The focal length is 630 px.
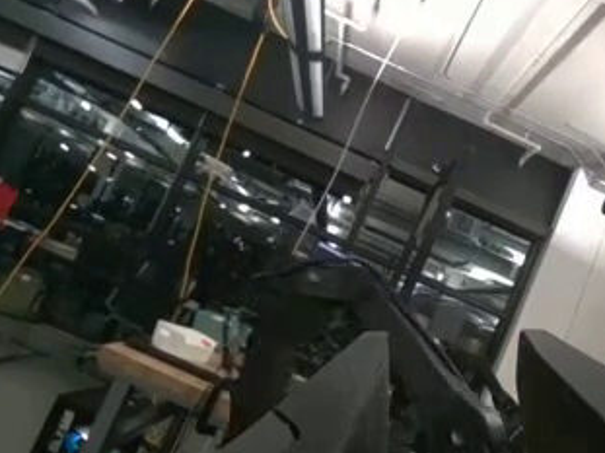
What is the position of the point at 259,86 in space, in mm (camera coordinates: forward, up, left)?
(5190, 1114, 317)

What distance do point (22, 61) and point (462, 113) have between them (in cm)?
342.6

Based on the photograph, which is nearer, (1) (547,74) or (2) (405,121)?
(1) (547,74)

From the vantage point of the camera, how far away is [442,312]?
5.029m

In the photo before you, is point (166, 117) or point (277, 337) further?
point (166, 117)

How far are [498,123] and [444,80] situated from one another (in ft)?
1.811

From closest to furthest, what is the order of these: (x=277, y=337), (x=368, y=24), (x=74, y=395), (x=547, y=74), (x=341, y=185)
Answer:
(x=277, y=337)
(x=74, y=395)
(x=547, y=74)
(x=368, y=24)
(x=341, y=185)

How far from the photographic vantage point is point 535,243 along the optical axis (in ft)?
16.325

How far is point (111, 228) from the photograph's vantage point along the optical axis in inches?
194.17

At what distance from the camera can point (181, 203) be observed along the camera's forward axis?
5.002 metres

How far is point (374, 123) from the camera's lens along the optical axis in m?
5.119

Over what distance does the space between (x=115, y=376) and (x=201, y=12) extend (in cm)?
402.3

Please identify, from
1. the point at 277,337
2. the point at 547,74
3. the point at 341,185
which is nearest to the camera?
the point at 277,337

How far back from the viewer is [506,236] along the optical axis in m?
5.077

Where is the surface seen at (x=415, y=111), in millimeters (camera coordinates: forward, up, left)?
(5118, 939, -932)

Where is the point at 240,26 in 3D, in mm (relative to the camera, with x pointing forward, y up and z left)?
(5283, 1614, 476)

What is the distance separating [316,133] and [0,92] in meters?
2.406

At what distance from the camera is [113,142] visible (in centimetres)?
513.2

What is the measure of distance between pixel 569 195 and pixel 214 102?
289.8 centimetres

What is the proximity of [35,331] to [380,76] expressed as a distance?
3.166 meters

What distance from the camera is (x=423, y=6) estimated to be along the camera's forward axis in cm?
393.6

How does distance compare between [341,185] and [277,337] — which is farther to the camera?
[341,185]

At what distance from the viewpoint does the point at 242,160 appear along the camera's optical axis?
5.077 m
